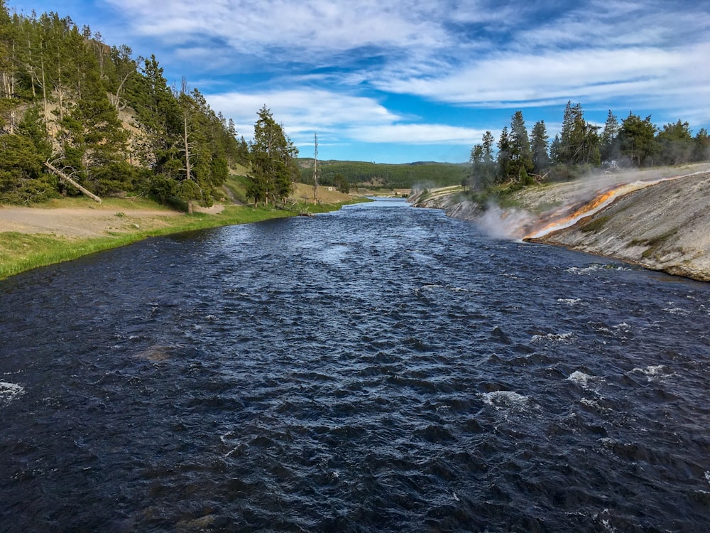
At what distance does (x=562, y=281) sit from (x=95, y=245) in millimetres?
41841

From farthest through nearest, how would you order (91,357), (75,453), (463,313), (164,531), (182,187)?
(182,187) → (463,313) → (91,357) → (75,453) → (164,531)

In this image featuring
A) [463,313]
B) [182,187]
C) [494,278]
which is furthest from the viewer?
[182,187]

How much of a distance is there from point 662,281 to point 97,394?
3399 cm

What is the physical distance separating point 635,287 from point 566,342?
12.8 m

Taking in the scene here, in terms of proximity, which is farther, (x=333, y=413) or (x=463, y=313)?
(x=463, y=313)

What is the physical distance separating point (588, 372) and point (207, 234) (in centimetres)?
5029

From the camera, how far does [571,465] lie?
10.3 meters

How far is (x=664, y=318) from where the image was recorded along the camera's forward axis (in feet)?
68.3

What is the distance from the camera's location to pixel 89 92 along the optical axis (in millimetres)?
68188

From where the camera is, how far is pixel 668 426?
11859 mm

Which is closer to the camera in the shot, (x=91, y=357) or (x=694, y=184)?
(x=91, y=357)

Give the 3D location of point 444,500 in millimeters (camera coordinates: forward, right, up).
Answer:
(9234, 2106, -5486)

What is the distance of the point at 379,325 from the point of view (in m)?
20.8

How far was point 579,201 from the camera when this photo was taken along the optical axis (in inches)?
2207

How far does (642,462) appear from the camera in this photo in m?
10.4

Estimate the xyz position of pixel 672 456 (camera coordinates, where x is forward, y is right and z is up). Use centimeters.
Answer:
(1057, 853, -510)

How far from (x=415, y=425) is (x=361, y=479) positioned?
2.88 meters

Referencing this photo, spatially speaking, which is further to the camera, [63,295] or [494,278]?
[494,278]

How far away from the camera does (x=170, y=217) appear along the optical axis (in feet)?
202

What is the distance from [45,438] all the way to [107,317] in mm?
10960

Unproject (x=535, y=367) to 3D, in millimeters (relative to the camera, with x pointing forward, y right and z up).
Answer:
(15766, 7234, -4051)

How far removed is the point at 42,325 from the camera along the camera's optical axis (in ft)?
62.9
